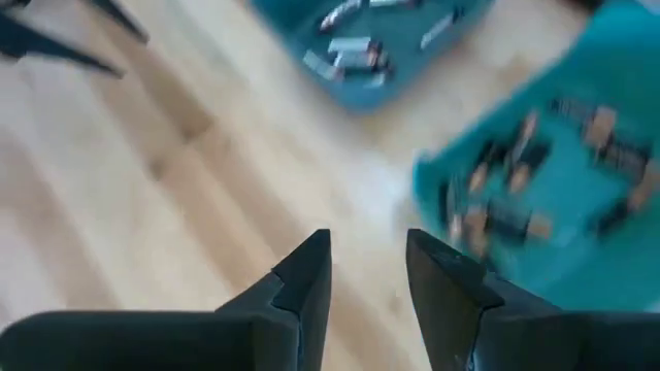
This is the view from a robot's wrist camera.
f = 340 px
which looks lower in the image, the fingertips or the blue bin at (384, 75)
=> The fingertips
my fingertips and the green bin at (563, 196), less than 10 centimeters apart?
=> No
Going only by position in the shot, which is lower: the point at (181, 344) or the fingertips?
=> The point at (181, 344)
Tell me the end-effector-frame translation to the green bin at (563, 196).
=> Right 17.0 centimeters; down 4.2 centimeters; forward 15.0 centimeters
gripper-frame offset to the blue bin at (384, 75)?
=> Right 3.4 centimeters; up 4.5 centimeters; forward 22.2 centimeters
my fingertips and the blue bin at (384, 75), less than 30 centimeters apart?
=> Yes
